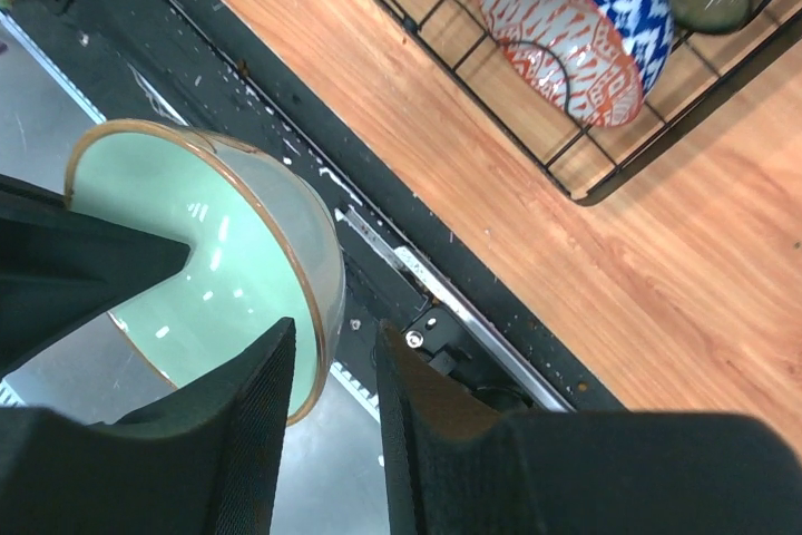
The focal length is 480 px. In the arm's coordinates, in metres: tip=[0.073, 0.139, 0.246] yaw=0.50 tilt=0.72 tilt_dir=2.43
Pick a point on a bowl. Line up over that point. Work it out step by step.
Bowl: pixel (178, 183)
Going straight down, the gripper lands at: (336, 325)
Offset right in the image ~ -0.071 m
Offset up in the image ~ 0.042 m
Image right, in the arm's axes = (cos(yaw), sin(yaw)) = (cos(0.50), sin(0.50)) = (0.878, 0.479)
Image up, in the arm's axes = (-sin(yaw), cos(yaw)) = (-0.479, 0.878)
Move = offset right * image right + offset up * image up = -0.071 * (0.878, 0.479) + 0.042 * (-0.479, 0.878) = (-0.082, 0.003) m
Target = tip + move = (0.073, 0.139) + (-0.082, 0.003) = (-0.009, 0.142) m
Length of the move = sqrt((-0.082)**2 + 0.003**2) = 0.082 m
Lined up already (within 0.02 m)? 0.082 >= 0.02, so no
